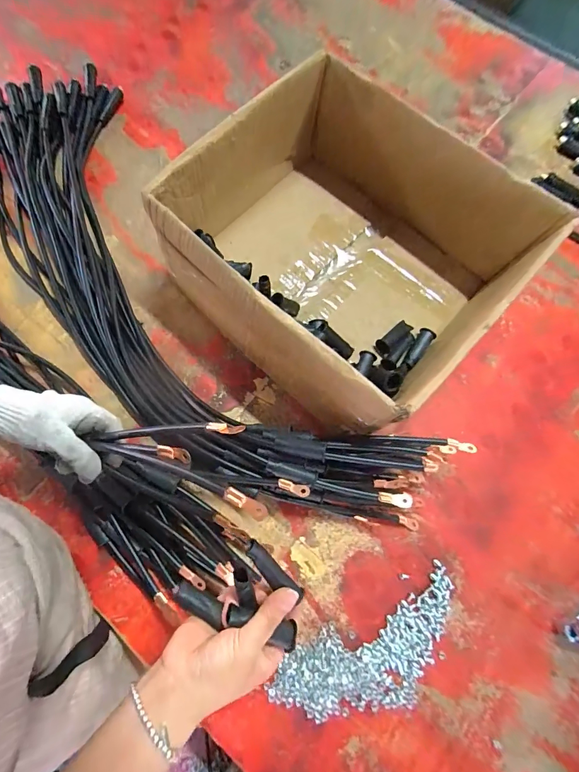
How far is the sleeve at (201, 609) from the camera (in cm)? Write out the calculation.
Endpoints: (172, 592), (223, 623)
True span ≈ 5.3 cm
Span in the image = sqrt((223 - 172)^2 + (623 - 592)^2) = 60 px
Focal length ≈ 360 px
Depth = focal length * true span / span in the image = 360 * 5.3 / 60 = 31.8 cm
